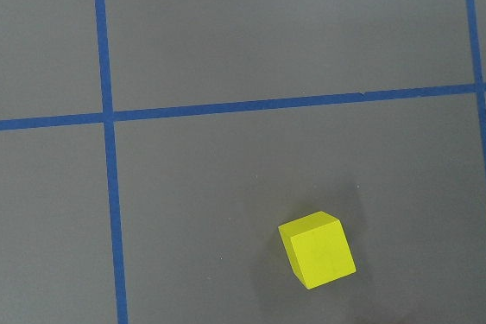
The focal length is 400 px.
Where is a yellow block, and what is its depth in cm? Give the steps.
Position in the image: (314, 239)
Opposite edges: (306, 217), (329, 281)
Size in pixels = √((329 − 306)² + (281 − 217)²) = 68 px
Real size ≈ 6.3 cm
Depth = focal length × real size ÷ size in pixels = 400 × 6.3 ÷ 68 = 37.1 cm
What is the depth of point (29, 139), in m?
0.397
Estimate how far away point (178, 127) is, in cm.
41.0
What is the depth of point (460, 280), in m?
0.427
